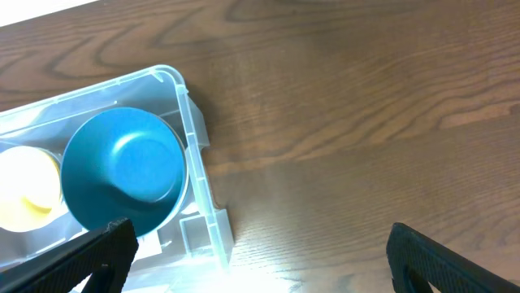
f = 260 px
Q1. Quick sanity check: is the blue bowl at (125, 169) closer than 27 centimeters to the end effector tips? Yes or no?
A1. no

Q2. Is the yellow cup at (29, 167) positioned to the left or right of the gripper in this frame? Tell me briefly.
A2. The answer is left.

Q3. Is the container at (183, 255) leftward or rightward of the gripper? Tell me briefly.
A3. The answer is left.

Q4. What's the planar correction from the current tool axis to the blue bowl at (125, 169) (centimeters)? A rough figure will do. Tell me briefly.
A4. The gripper should go 20 centimeters left and 13 centimeters down.

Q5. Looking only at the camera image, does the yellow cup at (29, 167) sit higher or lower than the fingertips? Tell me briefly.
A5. The yellow cup at (29, 167) is higher in the camera image.

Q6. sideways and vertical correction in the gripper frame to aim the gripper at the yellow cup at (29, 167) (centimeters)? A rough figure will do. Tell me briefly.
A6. Move 33 centimeters left and 12 centimeters down.

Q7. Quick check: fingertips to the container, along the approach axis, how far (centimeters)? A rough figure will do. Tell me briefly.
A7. Looks like 23 centimeters.

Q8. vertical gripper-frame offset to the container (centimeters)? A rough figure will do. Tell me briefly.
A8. Offset is 26 centimeters down.

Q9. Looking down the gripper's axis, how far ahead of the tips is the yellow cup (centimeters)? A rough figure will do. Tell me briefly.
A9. Something like 26 centimeters.

